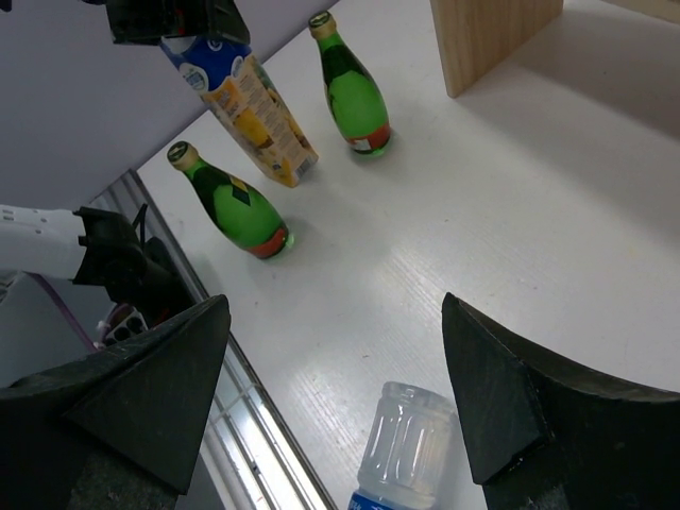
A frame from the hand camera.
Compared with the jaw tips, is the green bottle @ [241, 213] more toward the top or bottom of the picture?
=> Top.
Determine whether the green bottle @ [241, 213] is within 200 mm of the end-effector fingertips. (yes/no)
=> No.
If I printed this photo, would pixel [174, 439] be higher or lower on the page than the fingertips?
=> Lower.
